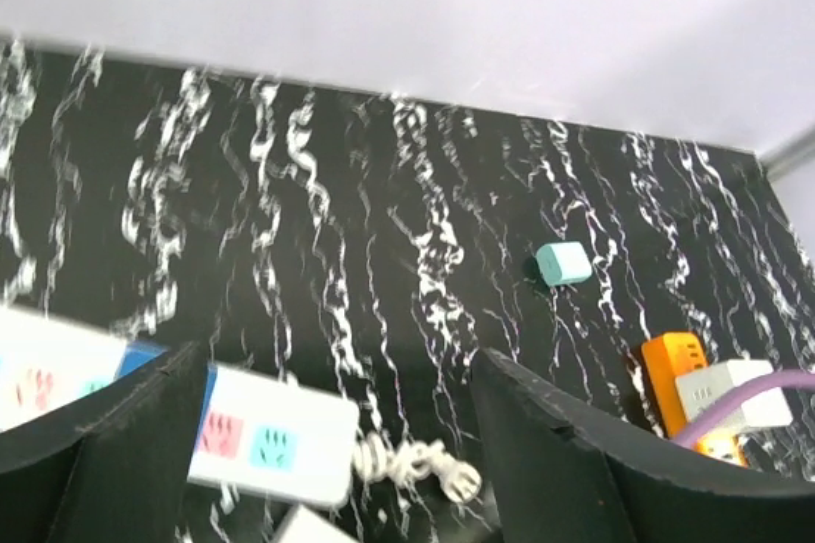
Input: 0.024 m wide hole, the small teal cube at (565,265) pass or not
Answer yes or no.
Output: no
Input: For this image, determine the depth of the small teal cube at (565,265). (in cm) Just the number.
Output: 59.4
